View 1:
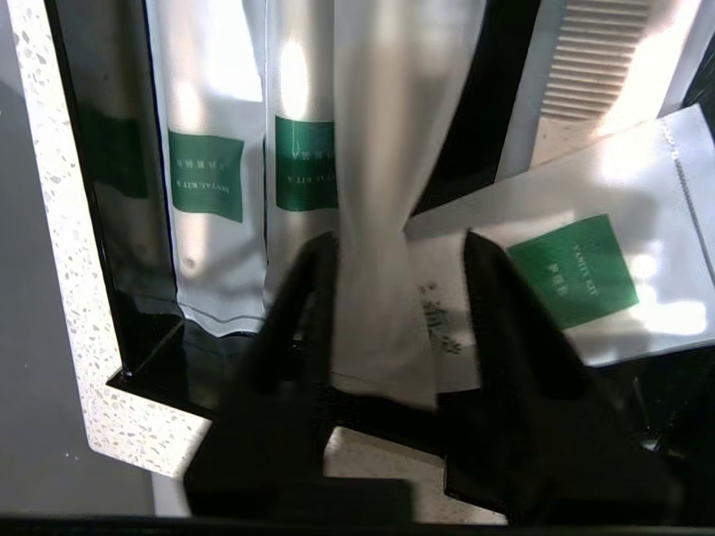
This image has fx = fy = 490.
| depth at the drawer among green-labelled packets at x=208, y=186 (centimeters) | 16.1 |
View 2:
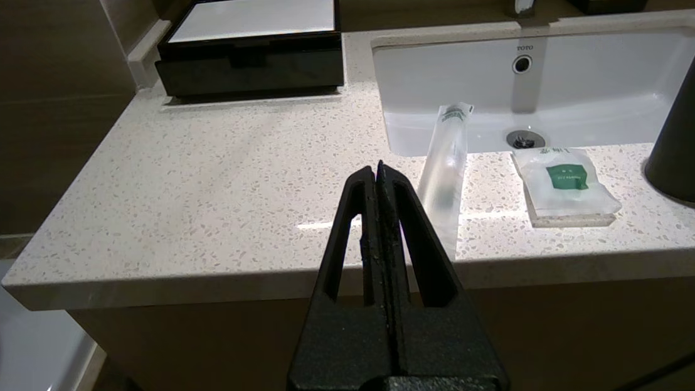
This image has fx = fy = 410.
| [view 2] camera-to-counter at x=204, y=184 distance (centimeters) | 38.4 |
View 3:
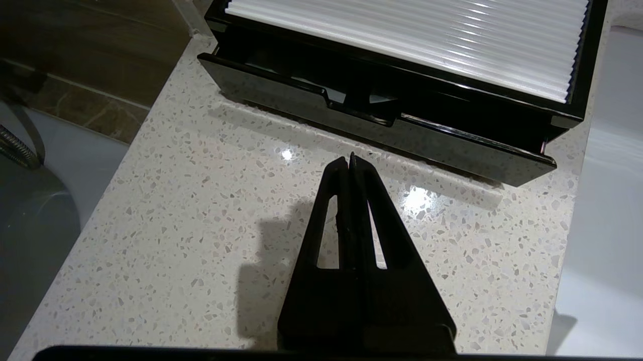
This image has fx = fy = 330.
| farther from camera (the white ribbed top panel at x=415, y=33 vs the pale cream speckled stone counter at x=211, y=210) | pale cream speckled stone counter |
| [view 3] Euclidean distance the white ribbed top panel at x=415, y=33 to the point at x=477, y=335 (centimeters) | 18.2 |
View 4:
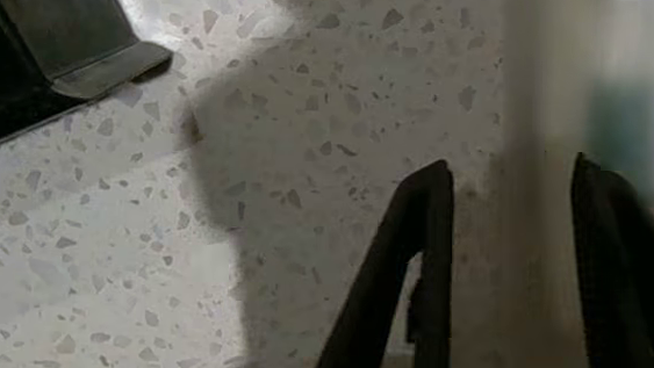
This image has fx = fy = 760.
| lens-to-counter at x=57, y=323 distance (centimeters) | 19.7 |
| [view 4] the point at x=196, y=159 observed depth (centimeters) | 17.8 |
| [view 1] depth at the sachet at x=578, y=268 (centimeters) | 13.6 |
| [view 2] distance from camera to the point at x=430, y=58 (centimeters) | 63.6 |
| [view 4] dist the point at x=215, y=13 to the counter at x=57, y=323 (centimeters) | 8.7 |
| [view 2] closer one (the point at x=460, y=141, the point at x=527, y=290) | point at x=527, y=290 |
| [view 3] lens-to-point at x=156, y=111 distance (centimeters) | 25.8 |
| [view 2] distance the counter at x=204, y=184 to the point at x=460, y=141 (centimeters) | 24.7 |
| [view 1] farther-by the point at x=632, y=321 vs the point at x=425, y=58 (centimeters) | 2.6 |
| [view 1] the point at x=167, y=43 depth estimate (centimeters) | 13.9 |
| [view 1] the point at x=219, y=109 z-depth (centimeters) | 14.6 |
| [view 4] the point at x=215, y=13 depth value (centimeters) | 16.9 |
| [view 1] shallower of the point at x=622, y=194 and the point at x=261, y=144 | point at x=622, y=194 |
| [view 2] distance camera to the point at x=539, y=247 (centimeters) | 30.8 |
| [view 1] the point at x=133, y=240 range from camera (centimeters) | 16.8 |
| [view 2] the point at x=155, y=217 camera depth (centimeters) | 35.5 |
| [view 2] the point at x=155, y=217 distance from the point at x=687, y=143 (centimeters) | 43.3 |
